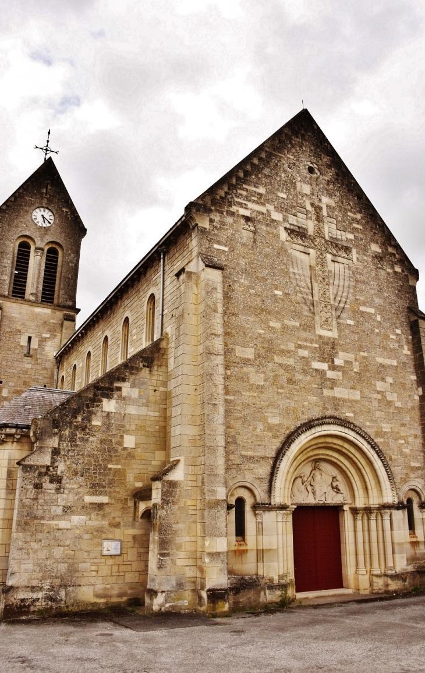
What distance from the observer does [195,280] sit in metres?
14.0

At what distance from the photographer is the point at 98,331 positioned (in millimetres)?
21219

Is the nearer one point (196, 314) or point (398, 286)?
point (196, 314)

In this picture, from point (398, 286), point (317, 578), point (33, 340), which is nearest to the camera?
point (317, 578)

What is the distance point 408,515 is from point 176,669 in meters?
10.4

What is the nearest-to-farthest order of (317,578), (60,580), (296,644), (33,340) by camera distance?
(296,644) → (60,580) → (317,578) → (33,340)

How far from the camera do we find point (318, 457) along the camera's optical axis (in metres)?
15.2

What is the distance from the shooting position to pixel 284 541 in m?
13.5

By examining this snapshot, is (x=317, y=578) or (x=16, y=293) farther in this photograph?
(x=16, y=293)

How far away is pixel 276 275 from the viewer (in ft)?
50.6

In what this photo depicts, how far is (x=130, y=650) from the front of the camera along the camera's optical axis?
29.6 ft

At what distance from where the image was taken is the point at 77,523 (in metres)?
12.7

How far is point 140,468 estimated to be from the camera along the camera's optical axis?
1378 cm

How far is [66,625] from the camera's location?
10.9 m

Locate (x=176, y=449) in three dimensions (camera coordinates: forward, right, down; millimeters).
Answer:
(12898, -852, 2651)

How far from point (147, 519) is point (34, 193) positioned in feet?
69.5

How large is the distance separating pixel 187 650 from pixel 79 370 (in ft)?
51.2

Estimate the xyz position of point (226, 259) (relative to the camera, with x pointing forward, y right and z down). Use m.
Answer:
(14.59, 0.38, -2.03)

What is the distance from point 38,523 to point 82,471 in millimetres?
1478

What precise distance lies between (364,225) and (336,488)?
27.9 ft

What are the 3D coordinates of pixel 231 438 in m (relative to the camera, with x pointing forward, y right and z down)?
(13.20, 0.45, 2.43)

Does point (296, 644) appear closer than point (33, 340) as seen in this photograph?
Yes

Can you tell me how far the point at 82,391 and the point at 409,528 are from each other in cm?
1024
